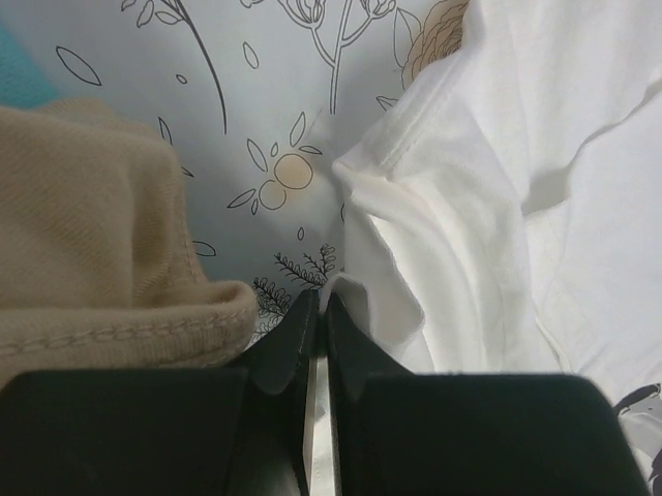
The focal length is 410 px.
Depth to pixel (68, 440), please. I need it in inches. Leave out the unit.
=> 1.2
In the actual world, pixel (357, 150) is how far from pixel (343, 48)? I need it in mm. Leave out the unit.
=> 29
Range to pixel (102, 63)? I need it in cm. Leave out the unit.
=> 10.1
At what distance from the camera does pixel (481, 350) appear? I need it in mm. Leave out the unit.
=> 174
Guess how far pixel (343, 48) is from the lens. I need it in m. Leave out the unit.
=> 0.117
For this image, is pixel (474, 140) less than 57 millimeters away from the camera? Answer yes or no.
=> No
